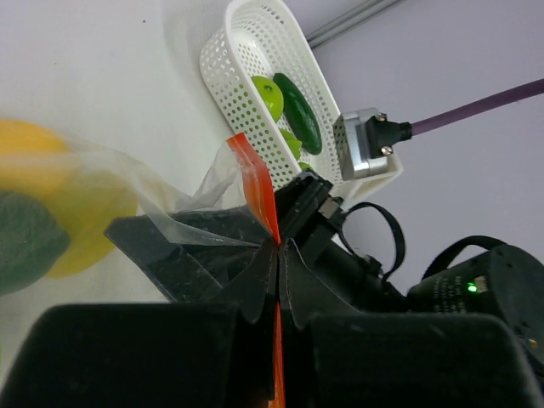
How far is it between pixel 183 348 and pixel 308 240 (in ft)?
0.469

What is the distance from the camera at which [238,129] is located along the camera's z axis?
49.3 cm

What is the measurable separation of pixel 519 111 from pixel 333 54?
0.428m

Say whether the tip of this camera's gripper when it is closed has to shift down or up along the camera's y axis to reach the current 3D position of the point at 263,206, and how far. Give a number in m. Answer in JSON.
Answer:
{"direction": "up", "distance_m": 0.018}

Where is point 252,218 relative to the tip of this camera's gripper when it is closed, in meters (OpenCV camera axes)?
(-0.012, -0.012, 0.007)

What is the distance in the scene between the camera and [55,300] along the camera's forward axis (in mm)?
276

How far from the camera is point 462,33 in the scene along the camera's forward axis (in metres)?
0.657

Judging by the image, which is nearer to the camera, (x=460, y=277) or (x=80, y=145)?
(x=460, y=277)

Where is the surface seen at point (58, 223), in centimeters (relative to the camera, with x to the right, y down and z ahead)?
(-17.3, 1.5, 26.1)

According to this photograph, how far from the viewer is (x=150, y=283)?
0.348m

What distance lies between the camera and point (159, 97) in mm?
412

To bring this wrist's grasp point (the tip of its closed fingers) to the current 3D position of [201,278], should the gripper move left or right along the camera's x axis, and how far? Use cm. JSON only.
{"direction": "left", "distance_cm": 4.0}

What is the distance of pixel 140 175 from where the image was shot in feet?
1.181

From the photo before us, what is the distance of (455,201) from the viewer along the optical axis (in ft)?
2.185

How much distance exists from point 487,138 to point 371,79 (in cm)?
28.2

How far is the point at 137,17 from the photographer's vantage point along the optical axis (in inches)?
16.18

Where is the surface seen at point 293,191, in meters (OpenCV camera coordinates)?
(0.009, -0.007, 0.172)

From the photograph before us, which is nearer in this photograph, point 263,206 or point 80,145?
point 263,206

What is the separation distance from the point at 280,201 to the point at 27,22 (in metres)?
0.316

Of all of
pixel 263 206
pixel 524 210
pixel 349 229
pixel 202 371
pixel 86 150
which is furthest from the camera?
pixel 349 229

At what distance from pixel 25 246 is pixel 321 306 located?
25.3 cm

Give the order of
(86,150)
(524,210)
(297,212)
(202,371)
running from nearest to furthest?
(202,371), (297,212), (86,150), (524,210)

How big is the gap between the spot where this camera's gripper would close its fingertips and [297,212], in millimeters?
25

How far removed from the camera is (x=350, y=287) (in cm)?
19.2

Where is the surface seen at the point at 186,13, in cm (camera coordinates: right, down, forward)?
(-13.3, -28.3, 48.6)

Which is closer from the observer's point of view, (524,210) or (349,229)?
(524,210)

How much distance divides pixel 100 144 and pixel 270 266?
300mm
